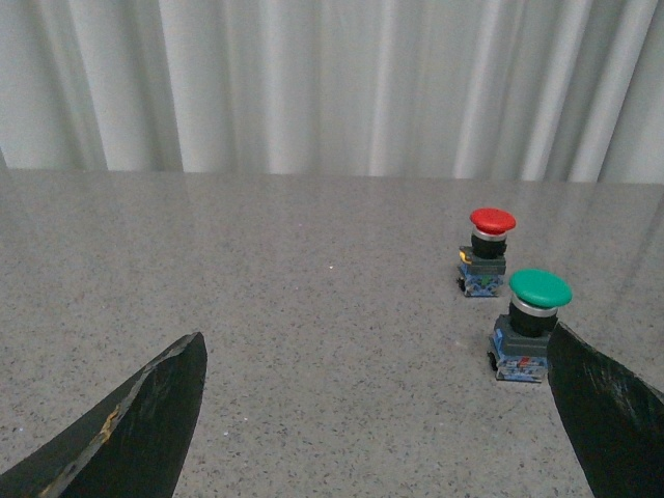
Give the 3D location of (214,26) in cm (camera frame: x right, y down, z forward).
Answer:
(-16.6, -32.4, 58.2)

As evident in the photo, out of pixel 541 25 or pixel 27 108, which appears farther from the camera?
pixel 27 108

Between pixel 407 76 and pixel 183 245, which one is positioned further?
pixel 407 76

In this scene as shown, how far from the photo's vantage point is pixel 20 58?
0.596 meters

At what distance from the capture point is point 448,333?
0.330 metres

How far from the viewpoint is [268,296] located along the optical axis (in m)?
0.369

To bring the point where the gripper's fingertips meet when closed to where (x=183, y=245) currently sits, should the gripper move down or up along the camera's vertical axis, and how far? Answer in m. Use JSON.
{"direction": "up", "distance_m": 0.032}

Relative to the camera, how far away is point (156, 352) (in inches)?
11.96

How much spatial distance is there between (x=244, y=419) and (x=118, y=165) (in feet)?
1.816

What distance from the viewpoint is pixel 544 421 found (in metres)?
0.258

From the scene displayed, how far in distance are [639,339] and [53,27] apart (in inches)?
31.87

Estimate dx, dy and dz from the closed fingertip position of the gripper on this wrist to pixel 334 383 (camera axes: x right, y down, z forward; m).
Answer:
(-0.007, 0.066, 0.179)

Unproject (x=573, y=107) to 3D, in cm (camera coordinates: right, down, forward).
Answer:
(36.8, -22.5, 62.5)

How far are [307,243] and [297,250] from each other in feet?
0.065

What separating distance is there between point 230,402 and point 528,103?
1.995ft

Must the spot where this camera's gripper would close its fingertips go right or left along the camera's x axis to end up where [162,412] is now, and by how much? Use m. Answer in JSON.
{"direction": "left", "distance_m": 0.041}

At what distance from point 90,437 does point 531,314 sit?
0.826 feet

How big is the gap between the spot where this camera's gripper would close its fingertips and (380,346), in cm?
22.1

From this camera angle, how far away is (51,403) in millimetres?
262

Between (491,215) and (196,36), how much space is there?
48.1 cm

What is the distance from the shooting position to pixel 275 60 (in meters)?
0.584

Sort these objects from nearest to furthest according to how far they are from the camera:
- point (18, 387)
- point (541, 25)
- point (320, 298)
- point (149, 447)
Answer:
point (149, 447) → point (18, 387) → point (320, 298) → point (541, 25)

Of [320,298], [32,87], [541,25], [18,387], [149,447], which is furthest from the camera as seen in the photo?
[32,87]

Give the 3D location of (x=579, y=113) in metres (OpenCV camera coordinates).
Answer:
(0.380, -0.217, 0.629)

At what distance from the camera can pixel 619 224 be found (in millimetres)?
526

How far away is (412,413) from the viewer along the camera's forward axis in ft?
0.856

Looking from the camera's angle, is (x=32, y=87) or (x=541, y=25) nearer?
(x=541, y=25)
